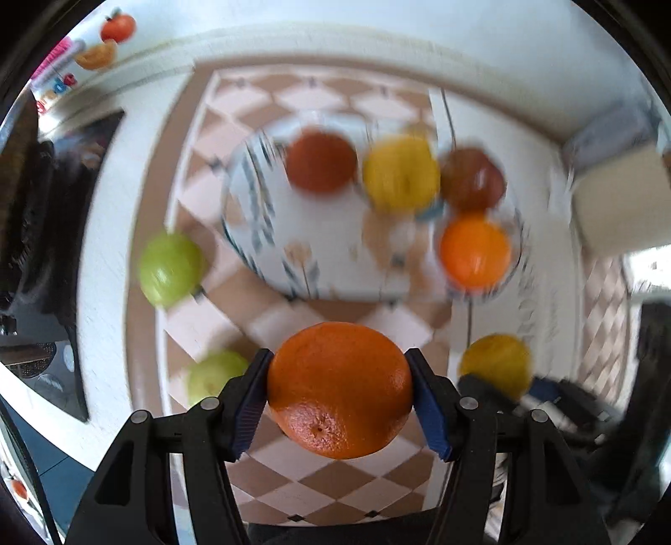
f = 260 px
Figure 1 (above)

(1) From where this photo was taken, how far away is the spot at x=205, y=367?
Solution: 153mm
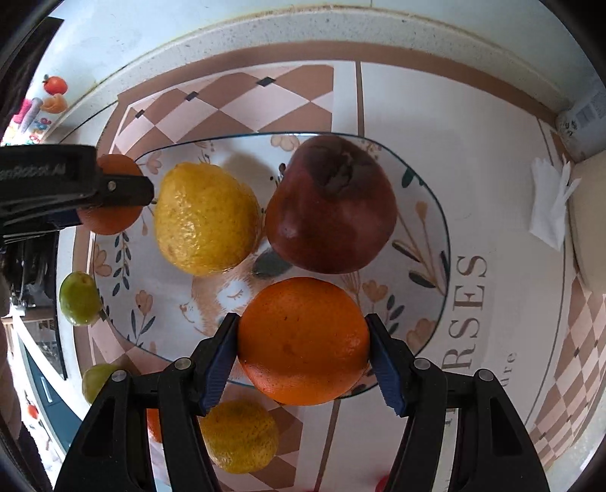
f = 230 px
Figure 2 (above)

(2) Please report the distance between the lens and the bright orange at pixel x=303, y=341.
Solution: 85mm
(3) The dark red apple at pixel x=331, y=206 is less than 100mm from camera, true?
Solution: Yep
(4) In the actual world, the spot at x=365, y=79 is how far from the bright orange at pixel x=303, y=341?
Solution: 206mm
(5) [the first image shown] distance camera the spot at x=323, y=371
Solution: 86mm
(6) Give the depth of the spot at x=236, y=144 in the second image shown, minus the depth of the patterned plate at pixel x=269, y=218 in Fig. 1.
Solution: -56mm
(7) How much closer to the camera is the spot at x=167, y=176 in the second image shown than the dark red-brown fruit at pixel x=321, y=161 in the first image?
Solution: 64mm
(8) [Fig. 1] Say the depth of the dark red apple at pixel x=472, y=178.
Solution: 169mm
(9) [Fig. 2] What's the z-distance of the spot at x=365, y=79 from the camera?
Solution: 154mm
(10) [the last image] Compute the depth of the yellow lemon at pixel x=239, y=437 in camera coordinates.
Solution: 107mm
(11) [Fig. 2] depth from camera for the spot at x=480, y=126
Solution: 137mm
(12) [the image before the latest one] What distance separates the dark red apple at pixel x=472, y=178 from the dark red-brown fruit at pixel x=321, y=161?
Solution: 117mm
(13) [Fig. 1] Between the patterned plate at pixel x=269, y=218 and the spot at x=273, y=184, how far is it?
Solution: 30mm
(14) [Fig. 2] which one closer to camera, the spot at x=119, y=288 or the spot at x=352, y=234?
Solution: The spot at x=352, y=234
